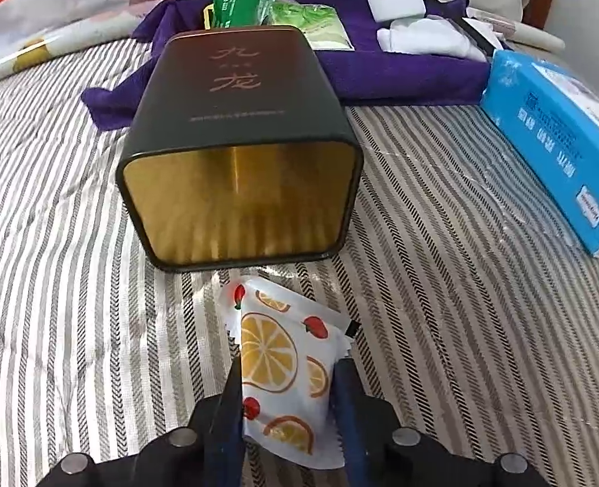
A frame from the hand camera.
Estimate the distance between the camera and the spot at (525, 214). 184 mm
Estimate the distance between the camera and the striped bed located at (5, 281). 139 mm
Estimate the distance between the camera and the dark tin located at (234, 128). 107 mm
Estimate the distance between the camera and the orange-print packet located at (284, 373). 108 mm
Estimate the distance between the camera and the spot at (41, 277). 142 mm
Estimate the distance between the camera and the spot at (23, 393). 108 mm
